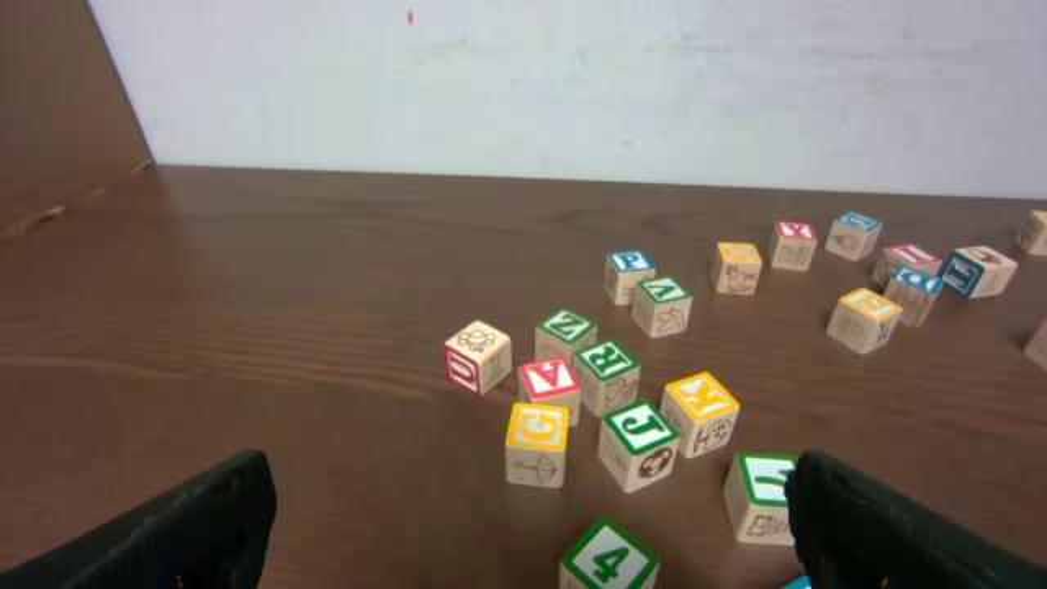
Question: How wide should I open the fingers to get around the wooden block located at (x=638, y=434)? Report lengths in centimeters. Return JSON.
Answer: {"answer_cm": 4.2}

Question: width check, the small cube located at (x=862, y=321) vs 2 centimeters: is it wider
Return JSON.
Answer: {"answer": true}

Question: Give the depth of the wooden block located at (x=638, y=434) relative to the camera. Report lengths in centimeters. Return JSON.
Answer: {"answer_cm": 26.8}

